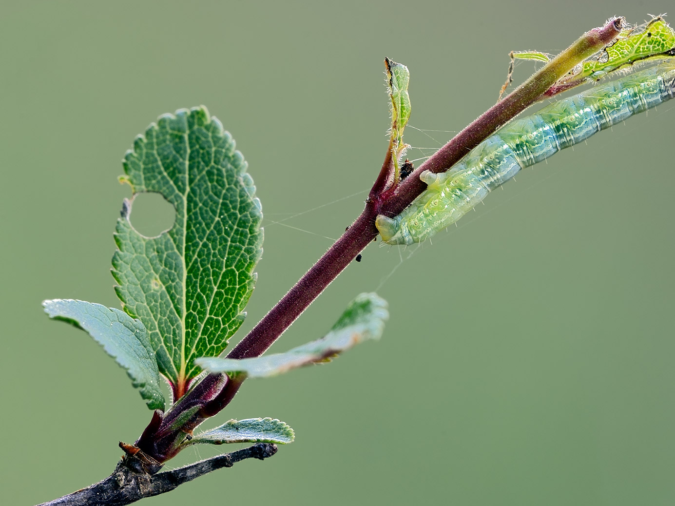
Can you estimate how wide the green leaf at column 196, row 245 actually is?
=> I'd say 0.9 centimeters.
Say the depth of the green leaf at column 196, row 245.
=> Estimated at 6.2 centimeters.
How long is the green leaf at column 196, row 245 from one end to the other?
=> 1.7 centimeters end to end.
